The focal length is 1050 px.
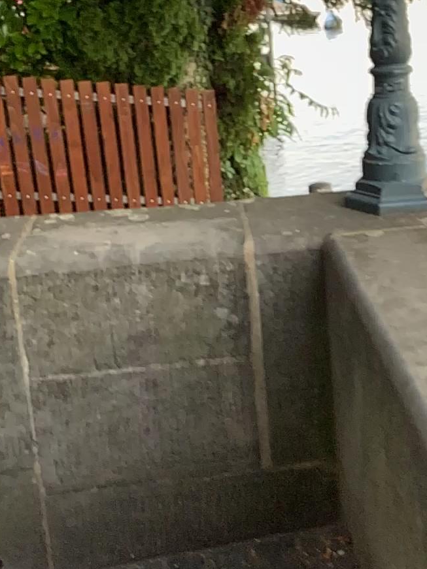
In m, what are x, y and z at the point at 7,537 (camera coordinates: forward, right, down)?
(2.72, -0.51, 0.63)

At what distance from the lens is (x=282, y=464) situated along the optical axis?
2690 millimetres

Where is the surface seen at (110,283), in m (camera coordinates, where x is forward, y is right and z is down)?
(2.52, -0.24, 0.00)

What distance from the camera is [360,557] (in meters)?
2.34

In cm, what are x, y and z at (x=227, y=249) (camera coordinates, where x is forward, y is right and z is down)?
(252, 3, -8)

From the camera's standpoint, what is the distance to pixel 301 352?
8.47 ft

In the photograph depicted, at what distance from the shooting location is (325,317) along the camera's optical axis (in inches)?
98.0

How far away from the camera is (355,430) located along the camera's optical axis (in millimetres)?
2203

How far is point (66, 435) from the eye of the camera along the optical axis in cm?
263

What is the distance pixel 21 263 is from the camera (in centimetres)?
251

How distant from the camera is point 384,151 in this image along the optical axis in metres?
2.61

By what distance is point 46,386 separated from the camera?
2.59 metres
